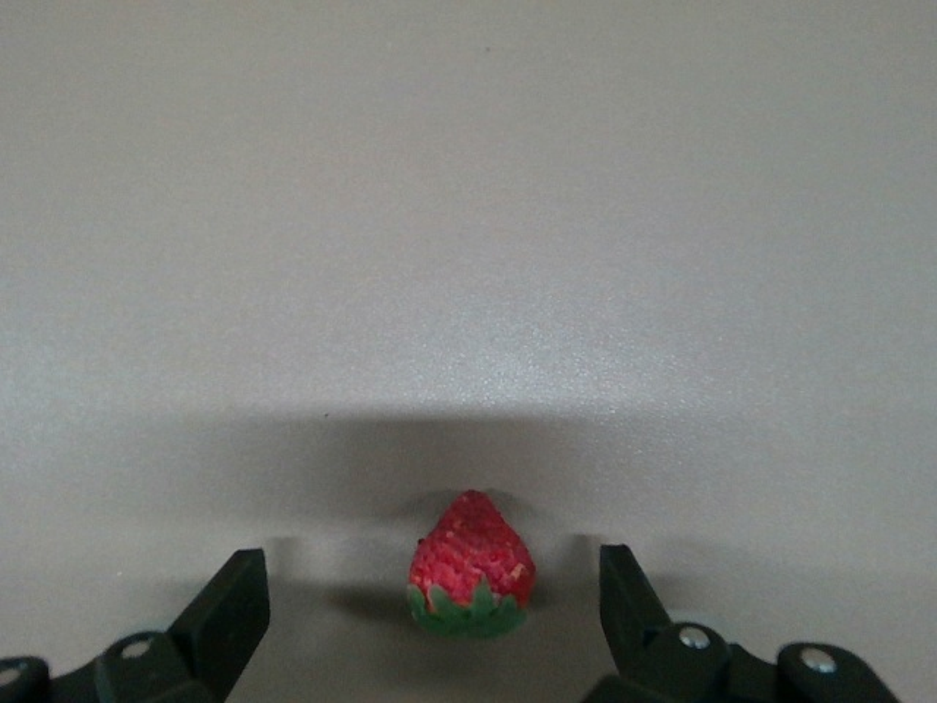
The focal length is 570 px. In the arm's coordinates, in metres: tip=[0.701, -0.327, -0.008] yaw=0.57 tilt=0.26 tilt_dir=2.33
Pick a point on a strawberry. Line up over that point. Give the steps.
Strawberry: pixel (473, 571)
Where the gripper would land: (434, 560)
Error right in the picture ≈ 0.012 m
Error up in the picture ≈ 0.003 m
Picture right, in the arm's axes = (cos(yaw), sin(yaw)) = (cos(0.57), sin(0.57)) = (0.842, 0.540)
Picture up, in the arm's axes = (-sin(yaw), cos(yaw)) = (-0.540, 0.842)
Move = error right × picture right + error up × picture up = 0.012 × (0.842, 0.540) + 0.003 × (-0.540, 0.842) = (0.008, 0.009) m
New position = tip + move = (0.701, -0.327) + (0.008, 0.009) = (0.709, -0.318) m
Length of the move = √(0.008² + 0.009²) = 0.012 m
Lined up before moving (within 0.02 m)? 0.012 < 0.02, so yes
